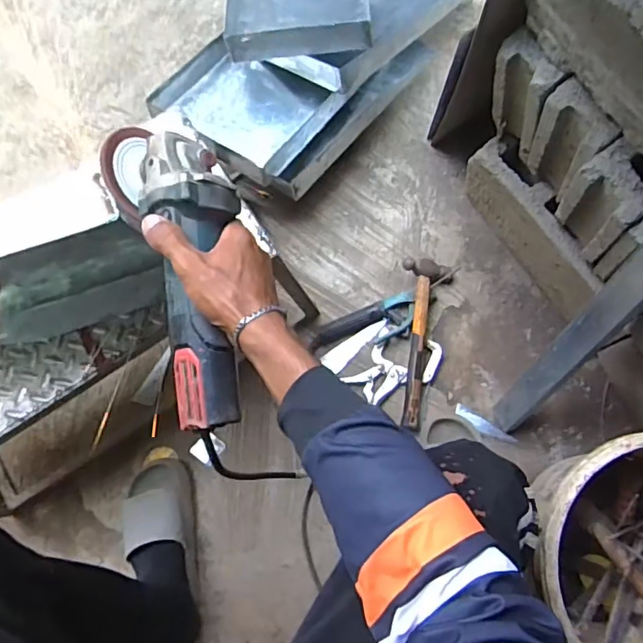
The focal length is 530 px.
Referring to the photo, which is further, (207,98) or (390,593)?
(207,98)

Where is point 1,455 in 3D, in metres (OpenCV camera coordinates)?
(-0.594, 0.257, 1.092)

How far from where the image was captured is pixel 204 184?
0.465 m

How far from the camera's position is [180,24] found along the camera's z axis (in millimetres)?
1298

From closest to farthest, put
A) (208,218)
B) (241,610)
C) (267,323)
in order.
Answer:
(267,323)
(208,218)
(241,610)

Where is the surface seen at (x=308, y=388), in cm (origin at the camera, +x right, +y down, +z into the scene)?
(-0.6, 5.1, 39.7)

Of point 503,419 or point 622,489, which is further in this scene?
point 503,419

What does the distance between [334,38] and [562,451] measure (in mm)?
861

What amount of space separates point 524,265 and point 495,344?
16.1 cm

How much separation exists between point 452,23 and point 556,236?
59.7 cm

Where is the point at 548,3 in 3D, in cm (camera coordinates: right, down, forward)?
(27.2, -37.8, 59.7)

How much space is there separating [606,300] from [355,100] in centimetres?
68.0

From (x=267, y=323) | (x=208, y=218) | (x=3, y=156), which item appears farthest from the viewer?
(x=3, y=156)

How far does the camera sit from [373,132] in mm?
1124

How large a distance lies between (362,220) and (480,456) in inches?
29.00

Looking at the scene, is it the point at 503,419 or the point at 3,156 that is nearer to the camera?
the point at 503,419

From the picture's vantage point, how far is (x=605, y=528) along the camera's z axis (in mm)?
659

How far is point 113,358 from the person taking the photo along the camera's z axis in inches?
30.44

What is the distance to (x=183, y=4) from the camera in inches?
51.33

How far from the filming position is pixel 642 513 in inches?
28.40

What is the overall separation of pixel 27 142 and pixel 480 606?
136.9 centimetres

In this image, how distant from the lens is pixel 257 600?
0.942m

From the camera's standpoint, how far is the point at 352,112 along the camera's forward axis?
3.480ft
